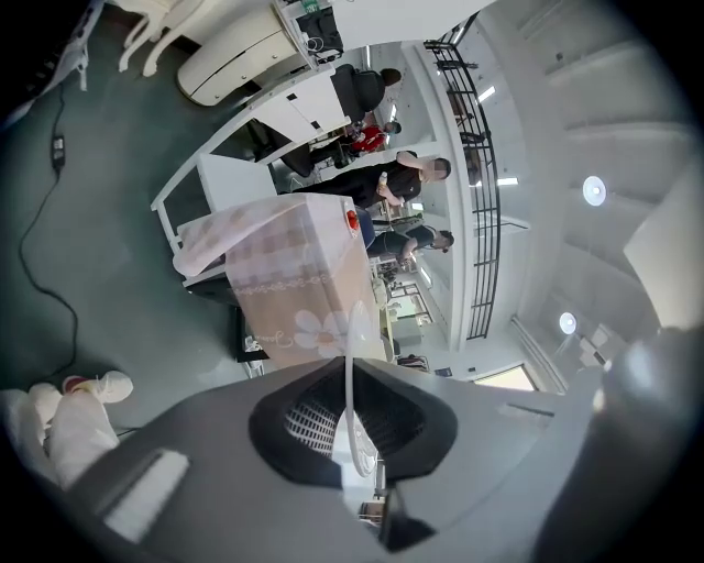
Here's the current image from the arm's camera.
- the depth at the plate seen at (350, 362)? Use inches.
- Roughly 3.9 inches.
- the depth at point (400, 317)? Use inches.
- Roughly 213.4 inches.
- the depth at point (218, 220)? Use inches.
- Roughly 10.2 inches.
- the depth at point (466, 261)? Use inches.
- Roughly 121.3 inches.
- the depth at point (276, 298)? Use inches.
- Roughly 13.4 inches.
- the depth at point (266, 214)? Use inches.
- Roughly 9.7 inches.
